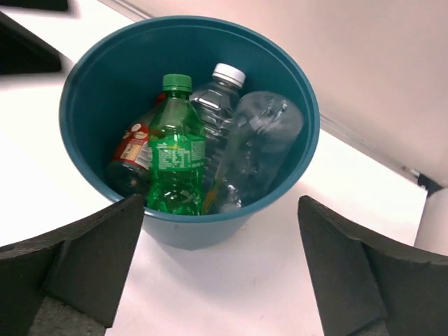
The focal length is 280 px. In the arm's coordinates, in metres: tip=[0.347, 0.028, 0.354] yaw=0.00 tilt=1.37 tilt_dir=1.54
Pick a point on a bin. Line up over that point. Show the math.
Bin: at (98, 92)
Where the gripper would land: (195, 275)
Gap right in the picture ≈ -0.119 m
Gap up in the picture ≈ 0.147 m
Picture right, in the arm's axes = (cos(yaw), sin(yaw)) = (cos(0.00), sin(0.00)) = (1.000, 0.000)
Picture up, in the arm's axes = (-sin(yaw), cos(yaw)) = (0.000, 1.000)
Move = gap right * picture right + gap up * picture up = -0.119 * (1.000, 0.000) + 0.147 * (0.000, 1.000) = (-0.119, 0.147) m
Target = tip + move = (0.347, 0.028) + (-0.119, 0.147) = (0.228, 0.175) m
Distance to move = sqrt((-0.119)^2 + 0.147^2) = 0.189 m
Already lined up (within 0.02 m)? 0.189 >= 0.02, so no
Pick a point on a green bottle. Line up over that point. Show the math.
Green bottle: at (174, 150)
Where the gripper would land: (195, 275)
Gap right in the picture ≈ -0.036 m
Gap up in the picture ≈ 0.089 m
Picture right, in the arm's axes = (cos(yaw), sin(yaw)) = (cos(0.00), sin(0.00)) = (1.000, 0.000)
Picture up, in the arm's axes = (-sin(yaw), cos(yaw)) = (0.000, 1.000)
Move = gap right * picture right + gap up * picture up = -0.036 * (1.000, 0.000) + 0.089 * (0.000, 1.000) = (-0.036, 0.089) m
Target = tip + move = (0.347, 0.028) + (-0.036, 0.089) = (0.311, 0.117) m
Distance to move = sqrt((-0.036)^2 + 0.089^2) = 0.096 m
Already lined up (within 0.02 m)? 0.096 >= 0.02, so no
